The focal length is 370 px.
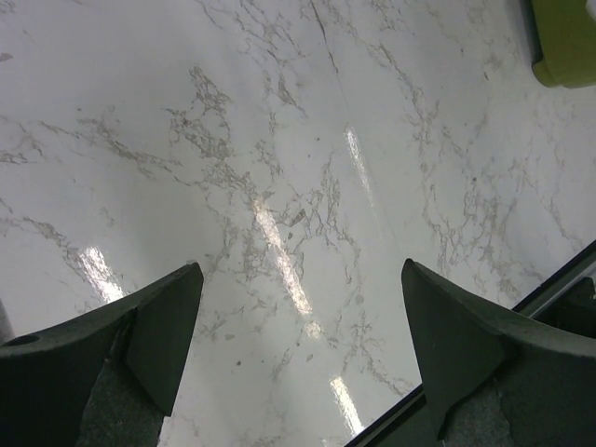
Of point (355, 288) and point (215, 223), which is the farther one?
point (355, 288)

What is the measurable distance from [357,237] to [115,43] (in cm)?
32.0

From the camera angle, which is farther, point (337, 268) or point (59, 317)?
point (337, 268)

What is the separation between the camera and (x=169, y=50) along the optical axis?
13.53 inches

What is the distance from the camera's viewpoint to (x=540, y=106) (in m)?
0.577

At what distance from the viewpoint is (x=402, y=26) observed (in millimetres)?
453

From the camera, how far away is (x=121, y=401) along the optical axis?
0.086 meters

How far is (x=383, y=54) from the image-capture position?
0.444 metres

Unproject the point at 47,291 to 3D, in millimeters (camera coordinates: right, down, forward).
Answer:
(-225, 58, 318)

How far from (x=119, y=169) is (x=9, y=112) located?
0.091 metres

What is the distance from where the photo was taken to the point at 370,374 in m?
0.476

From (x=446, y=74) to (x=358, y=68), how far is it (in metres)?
0.142

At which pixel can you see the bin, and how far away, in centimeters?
(567, 42), 50.1 centimeters

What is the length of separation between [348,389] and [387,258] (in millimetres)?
175

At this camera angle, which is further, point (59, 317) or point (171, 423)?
point (171, 423)

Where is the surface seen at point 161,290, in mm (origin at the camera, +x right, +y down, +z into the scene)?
(-43, 20, 111)

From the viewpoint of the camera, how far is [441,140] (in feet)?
1.620

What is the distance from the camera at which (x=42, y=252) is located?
31.4 centimetres
